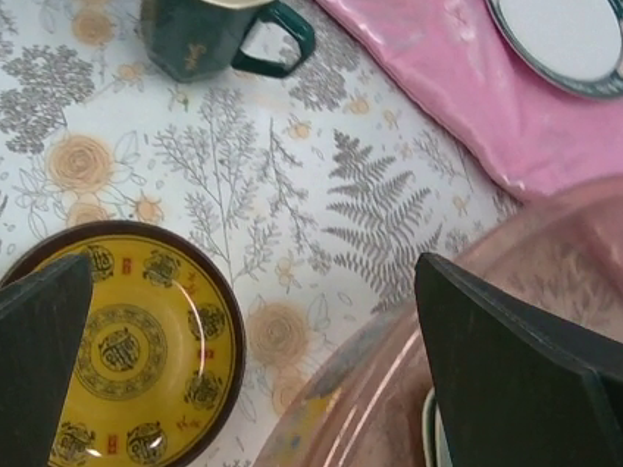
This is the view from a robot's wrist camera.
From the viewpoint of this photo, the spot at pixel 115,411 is 32.7 cm away.
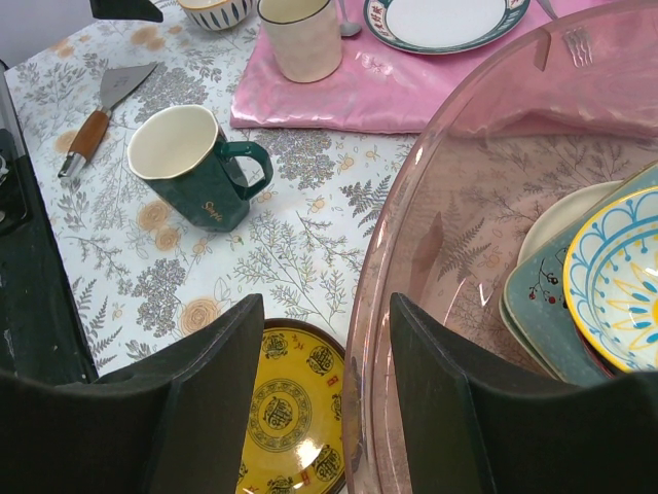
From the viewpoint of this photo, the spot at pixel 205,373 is 8.1 cm away.
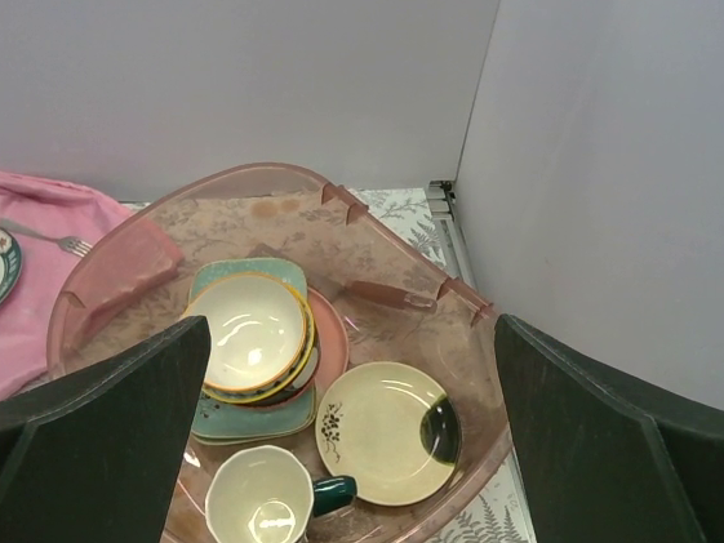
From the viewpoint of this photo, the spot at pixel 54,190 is 71.5 cm away.
